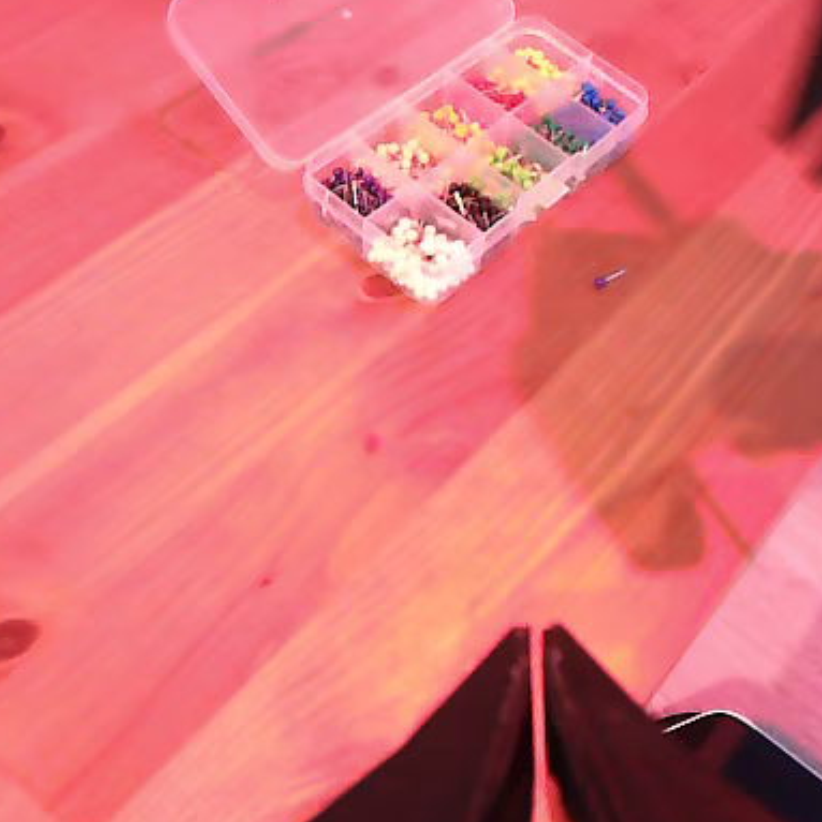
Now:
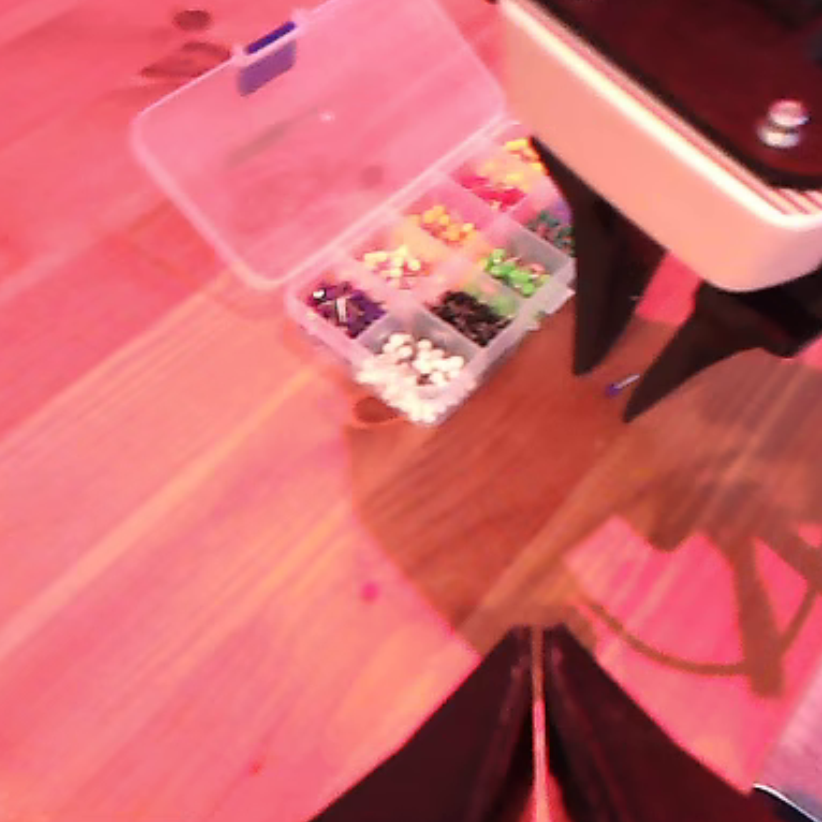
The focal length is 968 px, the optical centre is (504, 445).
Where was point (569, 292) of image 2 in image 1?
[566, 190]
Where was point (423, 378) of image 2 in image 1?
[428, 259]
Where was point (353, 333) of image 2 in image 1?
[365, 213]
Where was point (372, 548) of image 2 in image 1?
[375, 405]
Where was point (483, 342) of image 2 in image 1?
[485, 228]
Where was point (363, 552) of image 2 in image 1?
[367, 409]
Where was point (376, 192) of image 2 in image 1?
[391, 89]
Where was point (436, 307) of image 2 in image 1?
[443, 196]
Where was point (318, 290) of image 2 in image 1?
[334, 175]
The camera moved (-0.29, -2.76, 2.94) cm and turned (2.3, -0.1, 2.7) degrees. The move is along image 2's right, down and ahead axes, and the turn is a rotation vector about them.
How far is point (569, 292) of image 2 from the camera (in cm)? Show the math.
In image 1: (566, 190)
Lens distortion: small
Corrected for the turn = (566, 190) rotated by (-2.3, 0.1, -2.7) degrees = (556, 228)
Disparity in y = 228 - 292 = -64 px
Pixels from centre = 228 - 445 = -217 px
Depth = (focal length * move down - pixels from centre * move ahead) / disparity = (968 * (-2.76) - (-217) * 2.94) / (-64) = (-2671.68 - (-637.98)) / (-64) = -2033.7 / (-64) = 31.8 cm
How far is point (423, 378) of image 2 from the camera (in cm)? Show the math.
In image 1: (428, 259)
Lens distortion: small
Corrected for the turn = (428, 259) rotated by (-2.3, 0.1, -2.7) degrees = (423, 303)
Disparity in y = 303 - 378 = -75 px
Pixels from centre = 303 - 445 = -142 px
Depth = (focal length * move down - pixels from centre * move ahead) / disparity = (968 * (-2.76) - (-142) * 2.94) / (-75) = (-2671.68 - (-417.48)) / (-75) = -2254.2 / (-75) = 30.1 cm
